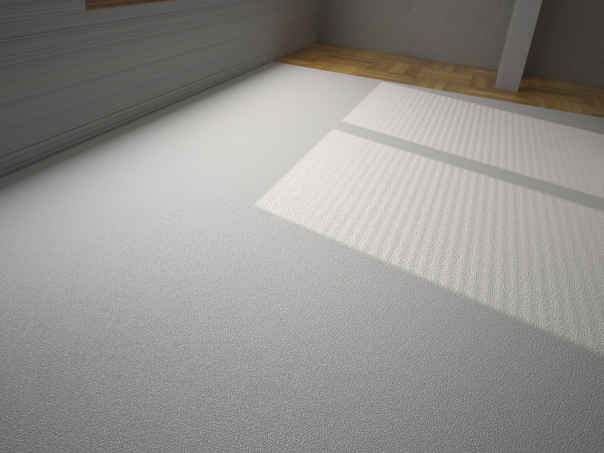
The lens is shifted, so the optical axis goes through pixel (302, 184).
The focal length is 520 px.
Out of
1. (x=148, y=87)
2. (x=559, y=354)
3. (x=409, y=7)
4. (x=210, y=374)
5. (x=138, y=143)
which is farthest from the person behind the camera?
(x=409, y=7)

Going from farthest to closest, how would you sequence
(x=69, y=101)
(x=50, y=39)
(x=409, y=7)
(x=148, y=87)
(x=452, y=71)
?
(x=409, y=7), (x=452, y=71), (x=148, y=87), (x=69, y=101), (x=50, y=39)

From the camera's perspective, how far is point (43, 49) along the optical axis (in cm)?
238

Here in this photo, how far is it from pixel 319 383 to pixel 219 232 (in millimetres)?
833

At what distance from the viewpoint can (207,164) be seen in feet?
8.74

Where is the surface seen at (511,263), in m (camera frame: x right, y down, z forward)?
(0.83, 0.31, 2.06)

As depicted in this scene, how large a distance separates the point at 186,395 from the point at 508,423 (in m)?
0.83

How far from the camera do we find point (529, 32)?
14.9 feet

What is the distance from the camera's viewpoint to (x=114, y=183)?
238cm

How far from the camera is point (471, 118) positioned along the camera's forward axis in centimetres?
387

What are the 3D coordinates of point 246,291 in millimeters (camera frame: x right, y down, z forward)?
(-184, 357, 1743)

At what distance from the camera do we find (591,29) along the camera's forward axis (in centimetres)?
521

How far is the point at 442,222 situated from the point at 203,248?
1.06 m

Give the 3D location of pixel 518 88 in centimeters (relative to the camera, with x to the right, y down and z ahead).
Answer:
(198, -88, 475)

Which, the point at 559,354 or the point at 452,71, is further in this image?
the point at 452,71

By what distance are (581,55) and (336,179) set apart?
3999 millimetres

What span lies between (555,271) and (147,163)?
1.91 metres

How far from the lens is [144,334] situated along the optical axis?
1.52 meters

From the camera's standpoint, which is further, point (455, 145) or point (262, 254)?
point (455, 145)

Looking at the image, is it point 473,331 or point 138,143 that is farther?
point 138,143

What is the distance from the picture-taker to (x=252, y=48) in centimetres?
451

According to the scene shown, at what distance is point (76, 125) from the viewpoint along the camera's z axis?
8.85 feet

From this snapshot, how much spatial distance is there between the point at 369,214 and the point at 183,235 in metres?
0.82
